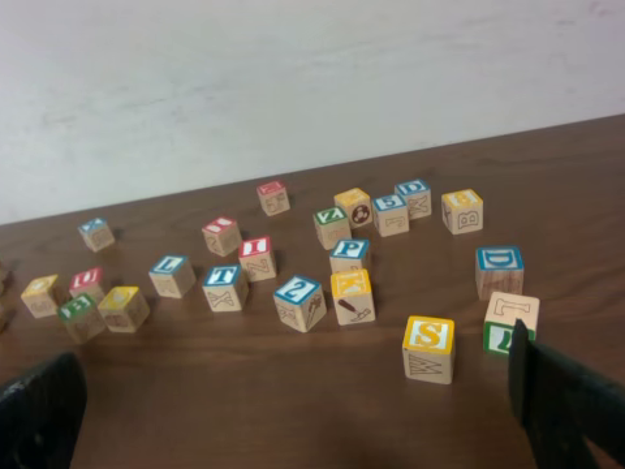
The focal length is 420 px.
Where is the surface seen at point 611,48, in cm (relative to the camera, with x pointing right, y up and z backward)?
(36.9, 23.0, -53.6)

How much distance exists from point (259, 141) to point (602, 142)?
43.1 centimetres

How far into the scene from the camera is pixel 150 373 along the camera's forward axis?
334mm

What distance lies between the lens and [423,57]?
54.3cm

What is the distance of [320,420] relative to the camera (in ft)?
0.90

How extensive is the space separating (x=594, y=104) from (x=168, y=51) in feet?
1.85

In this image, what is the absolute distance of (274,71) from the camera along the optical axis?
1.809 feet

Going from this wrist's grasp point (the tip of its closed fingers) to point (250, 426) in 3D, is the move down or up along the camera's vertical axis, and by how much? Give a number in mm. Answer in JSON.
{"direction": "down", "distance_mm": 93}

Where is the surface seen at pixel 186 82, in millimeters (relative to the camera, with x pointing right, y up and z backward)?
(-170, 205, -560)

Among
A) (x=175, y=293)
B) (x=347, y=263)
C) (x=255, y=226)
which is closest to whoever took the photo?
(x=347, y=263)

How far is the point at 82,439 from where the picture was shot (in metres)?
0.29

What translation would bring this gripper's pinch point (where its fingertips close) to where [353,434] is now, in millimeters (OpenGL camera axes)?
(30, -89, -166)

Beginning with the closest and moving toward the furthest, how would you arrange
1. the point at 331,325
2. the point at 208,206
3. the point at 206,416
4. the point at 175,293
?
1. the point at 206,416
2. the point at 331,325
3. the point at 175,293
4. the point at 208,206

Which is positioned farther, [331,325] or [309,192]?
[309,192]

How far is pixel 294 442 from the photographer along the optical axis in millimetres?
264

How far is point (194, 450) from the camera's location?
0.27 metres

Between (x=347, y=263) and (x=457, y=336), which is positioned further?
(x=347, y=263)

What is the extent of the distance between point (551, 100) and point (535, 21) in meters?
0.10

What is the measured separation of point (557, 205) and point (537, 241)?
6.8 cm

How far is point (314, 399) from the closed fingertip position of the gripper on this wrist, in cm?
20.7

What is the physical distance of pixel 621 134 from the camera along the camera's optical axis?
525mm

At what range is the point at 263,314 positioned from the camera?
0.37 metres

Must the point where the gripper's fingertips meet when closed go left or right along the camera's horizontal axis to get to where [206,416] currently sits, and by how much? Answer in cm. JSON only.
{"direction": "left", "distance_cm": 6.9}

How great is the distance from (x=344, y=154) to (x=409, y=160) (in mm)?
93

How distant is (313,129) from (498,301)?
380 millimetres

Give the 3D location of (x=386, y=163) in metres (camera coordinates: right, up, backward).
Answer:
(0.100, 0.097, -0.584)

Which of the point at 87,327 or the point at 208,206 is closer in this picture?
the point at 87,327
